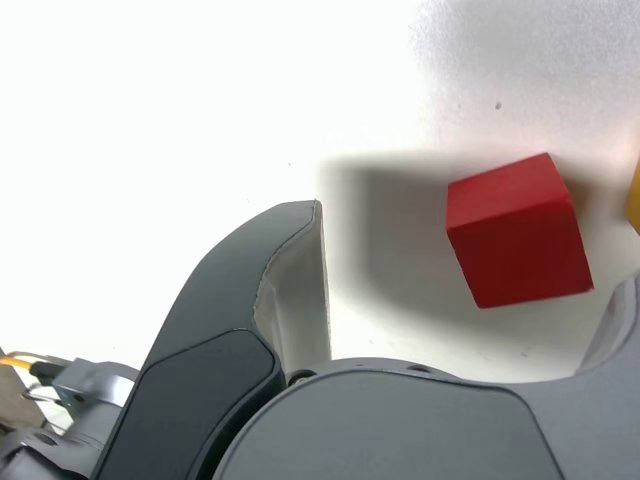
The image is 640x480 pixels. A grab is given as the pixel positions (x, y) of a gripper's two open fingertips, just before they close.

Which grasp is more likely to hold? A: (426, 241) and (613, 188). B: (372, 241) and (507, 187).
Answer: A

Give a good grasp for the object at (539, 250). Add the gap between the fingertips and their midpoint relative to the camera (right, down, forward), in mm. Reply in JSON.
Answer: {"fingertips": [[435, 238], [598, 196]], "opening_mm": 63, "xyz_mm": [80, -9, 161]}

